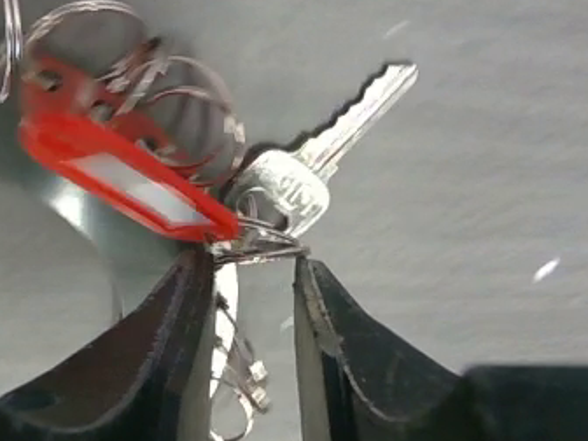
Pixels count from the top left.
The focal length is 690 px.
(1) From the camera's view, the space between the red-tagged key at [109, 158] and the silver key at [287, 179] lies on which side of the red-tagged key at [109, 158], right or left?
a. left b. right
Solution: b.
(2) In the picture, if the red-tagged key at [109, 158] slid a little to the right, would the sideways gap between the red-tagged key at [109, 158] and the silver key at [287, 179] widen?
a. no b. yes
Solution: a.
